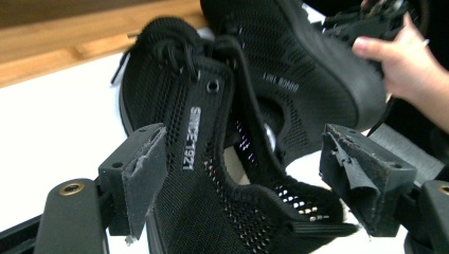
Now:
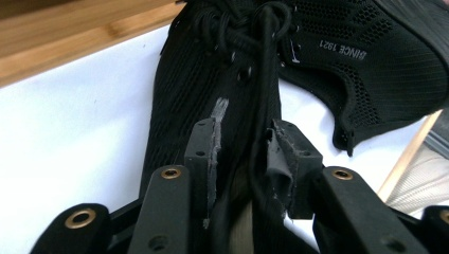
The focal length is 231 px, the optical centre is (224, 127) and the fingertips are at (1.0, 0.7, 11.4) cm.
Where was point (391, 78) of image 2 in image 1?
[316, 108]
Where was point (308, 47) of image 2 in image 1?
[255, 77]
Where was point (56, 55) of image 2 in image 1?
[18, 73]
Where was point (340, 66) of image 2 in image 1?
[279, 95]
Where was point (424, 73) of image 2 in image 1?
[339, 105]
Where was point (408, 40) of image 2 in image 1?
[327, 78]
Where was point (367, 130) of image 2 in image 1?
[298, 150]
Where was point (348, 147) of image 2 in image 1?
[282, 165]
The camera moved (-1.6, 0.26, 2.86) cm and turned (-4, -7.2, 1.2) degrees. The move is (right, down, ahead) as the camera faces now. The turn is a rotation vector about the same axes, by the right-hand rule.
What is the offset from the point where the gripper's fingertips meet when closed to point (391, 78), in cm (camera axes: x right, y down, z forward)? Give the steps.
Match in image 1: (316, 108)
Lens distortion: small
Corrected for the turn = (316, 108) rotated by (4, 7.2, -1.2) degrees = (352, 88)
Disparity in x = 352 - 391 = -39 px
Pixels from centre = 352 - 224 = 128 px
Depth = (focal length × move right - pixels from centre × move ahead) / disparity = (231 × (-1.6) - 128 × 2.86) / (-39) = (-369.6 - 366.08) / (-39) = -735.68 / (-39) = 18.9 cm
Right of the camera = (x - centre x) × depth / focal length = (391 - 224) × 18.9 / 231 = 13.7 cm
Down from the camera = (y - centre y) × depth / focal length = (78 - 127) × 18.9 / 231 = -4.0 cm
Offset = (right, down, depth) - fingertips = (13.7, -4.0, 18.9) - (1.0, 0.7, 11.4) = (12.7, -4.7, 7.5) cm
Is that point where the fingertips would close? no
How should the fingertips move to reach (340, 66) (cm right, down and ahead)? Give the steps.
Match in image 1: (279, 95)
Lens distortion: small
Corrected for the turn = (279, 95) rotated by (4, 7.2, -1.2) degrees = (311, 75)
Disparity in x = 311 - 340 = -29 px
Pixels from centre = 311 - 224 = 87 px
Depth = (focal length × move right - pixels from centre × move ahead) / disparity = (231 × (-1.6) - 87 × 2.86) / (-29) = (-369.6 - 248.82) / (-29) = -618.42 / (-29) = 21.3 cm
Right of the camera = (x - centre x) × depth / focal length = (340 - 224) × 21.3 / 231 = 10.7 cm
Down from the camera = (y - centre y) × depth / focal length = (66 - 127) × 21.3 / 231 = -5.6 cm
Offset = (right, down, depth) - fingertips = (10.7, -5.6, 21.3) - (1.0, 0.7, 11.4) = (9.7, -6.3, 9.9) cm
Is that point where the fingertips would close? no
